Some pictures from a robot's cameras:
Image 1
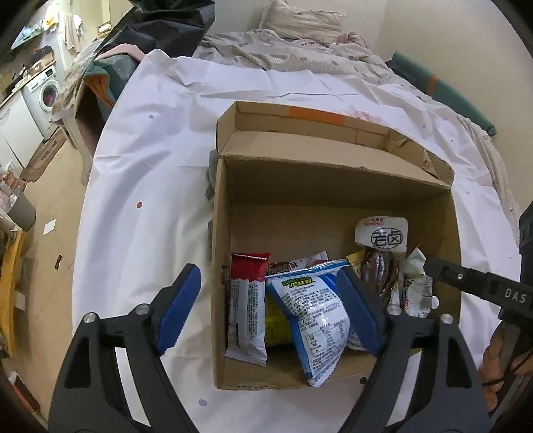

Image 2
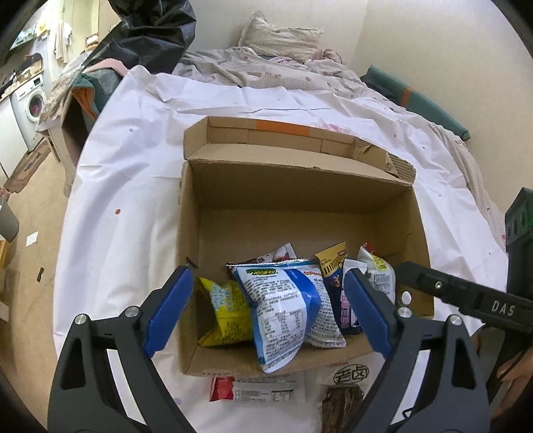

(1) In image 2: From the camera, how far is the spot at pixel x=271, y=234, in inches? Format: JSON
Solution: {"answer_in": 10.6}
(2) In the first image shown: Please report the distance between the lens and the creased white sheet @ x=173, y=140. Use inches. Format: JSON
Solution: {"answer_in": 13.7}
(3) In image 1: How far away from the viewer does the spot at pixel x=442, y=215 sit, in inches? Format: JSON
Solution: {"answer_in": 7.9}
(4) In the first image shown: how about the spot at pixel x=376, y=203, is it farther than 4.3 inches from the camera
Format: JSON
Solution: {"answer": true}
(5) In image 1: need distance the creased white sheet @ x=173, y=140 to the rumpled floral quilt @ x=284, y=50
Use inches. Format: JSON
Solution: {"answer_in": 28.7}
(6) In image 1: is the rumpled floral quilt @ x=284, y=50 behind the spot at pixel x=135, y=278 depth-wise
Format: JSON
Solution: {"answer": true}
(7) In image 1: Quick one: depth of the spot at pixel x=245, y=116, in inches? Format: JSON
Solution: {"answer_in": 11.7}
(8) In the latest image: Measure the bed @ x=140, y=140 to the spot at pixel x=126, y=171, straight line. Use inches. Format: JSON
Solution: {"answer_in": 3.2}
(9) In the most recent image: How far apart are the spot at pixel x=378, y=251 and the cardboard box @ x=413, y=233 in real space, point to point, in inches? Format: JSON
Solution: {"answer_in": 3.0}
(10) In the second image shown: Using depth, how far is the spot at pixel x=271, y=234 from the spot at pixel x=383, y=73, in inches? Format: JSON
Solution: {"answer_in": 60.1}
